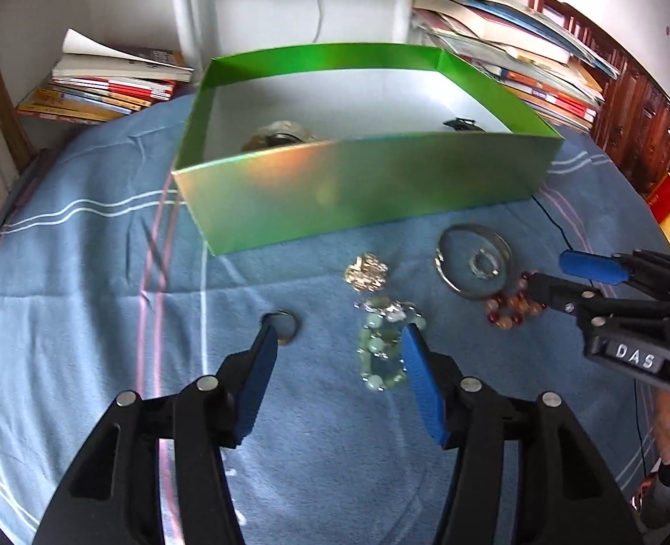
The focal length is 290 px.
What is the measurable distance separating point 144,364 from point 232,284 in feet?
0.251

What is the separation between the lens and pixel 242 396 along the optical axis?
2.95 inches

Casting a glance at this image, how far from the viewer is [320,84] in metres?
0.271

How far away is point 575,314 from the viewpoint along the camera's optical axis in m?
0.114

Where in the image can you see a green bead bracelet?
[382, 357]

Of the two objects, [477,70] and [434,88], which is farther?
[434,88]

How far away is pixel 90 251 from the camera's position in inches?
6.84

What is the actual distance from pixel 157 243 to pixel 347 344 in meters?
0.154

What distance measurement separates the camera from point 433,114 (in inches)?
11.21

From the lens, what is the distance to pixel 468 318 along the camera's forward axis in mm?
159

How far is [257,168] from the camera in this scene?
129 millimetres

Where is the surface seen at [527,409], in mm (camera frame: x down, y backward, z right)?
(42, -65, 58)

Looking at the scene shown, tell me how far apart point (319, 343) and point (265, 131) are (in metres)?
0.155

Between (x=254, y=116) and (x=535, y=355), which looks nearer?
(x=535, y=355)

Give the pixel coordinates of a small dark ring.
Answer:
[287,326]

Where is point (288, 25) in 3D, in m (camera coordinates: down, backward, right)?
(-0.426, -0.357, -0.083)

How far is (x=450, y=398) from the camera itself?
72 millimetres

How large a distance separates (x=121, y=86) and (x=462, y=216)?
17.85 inches

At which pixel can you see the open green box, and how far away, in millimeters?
(361, 184), 156 millimeters

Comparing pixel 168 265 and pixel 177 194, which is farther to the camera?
pixel 177 194
